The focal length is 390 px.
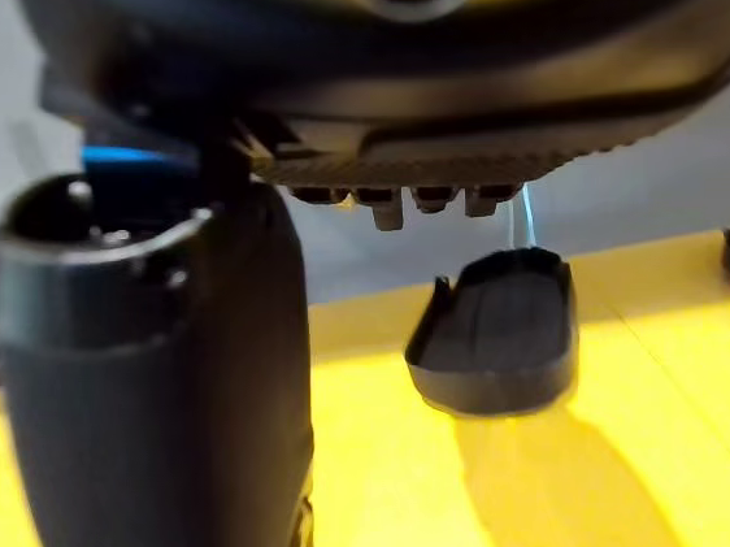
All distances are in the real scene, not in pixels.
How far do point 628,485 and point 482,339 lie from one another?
0.562 ft

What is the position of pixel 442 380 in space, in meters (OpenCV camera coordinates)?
(0.064, 0.089, 0.326)

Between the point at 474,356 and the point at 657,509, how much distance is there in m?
0.17

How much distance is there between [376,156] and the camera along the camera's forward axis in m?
0.06

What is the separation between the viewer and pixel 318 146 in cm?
6.1

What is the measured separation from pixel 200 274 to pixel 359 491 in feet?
0.86

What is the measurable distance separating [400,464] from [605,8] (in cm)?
28.8

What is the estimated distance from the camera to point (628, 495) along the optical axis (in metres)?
0.22

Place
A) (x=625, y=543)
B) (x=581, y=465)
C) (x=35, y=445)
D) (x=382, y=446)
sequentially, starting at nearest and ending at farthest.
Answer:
(x=35, y=445)
(x=625, y=543)
(x=581, y=465)
(x=382, y=446)

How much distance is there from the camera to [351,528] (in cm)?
24.5

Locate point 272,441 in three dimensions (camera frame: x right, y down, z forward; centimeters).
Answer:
(-1.6, 2.9, 6.9)

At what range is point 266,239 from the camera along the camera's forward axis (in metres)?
0.07

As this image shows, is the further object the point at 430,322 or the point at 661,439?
the point at 430,322

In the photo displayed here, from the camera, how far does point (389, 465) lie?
0.28m

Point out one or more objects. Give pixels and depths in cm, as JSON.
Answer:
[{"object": "housing", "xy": [495, 331], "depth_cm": 38.7}]

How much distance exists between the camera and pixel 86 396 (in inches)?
1.83

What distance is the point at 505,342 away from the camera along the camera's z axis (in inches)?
14.32

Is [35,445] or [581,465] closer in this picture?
[35,445]
